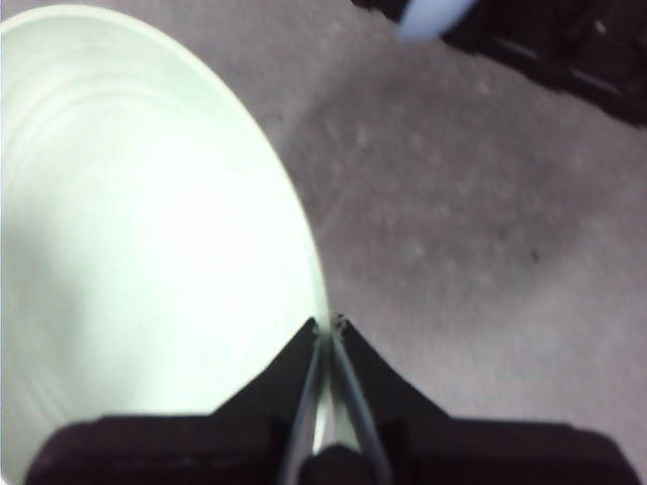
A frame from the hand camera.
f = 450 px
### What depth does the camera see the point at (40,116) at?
roughly 18.4cm

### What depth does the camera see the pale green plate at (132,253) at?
roughly 19.3cm

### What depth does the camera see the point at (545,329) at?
roughly 30.3cm

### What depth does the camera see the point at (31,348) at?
roughly 20.7cm

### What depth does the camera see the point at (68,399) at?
roughly 20.2cm

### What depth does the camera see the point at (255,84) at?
roughly 37.4cm

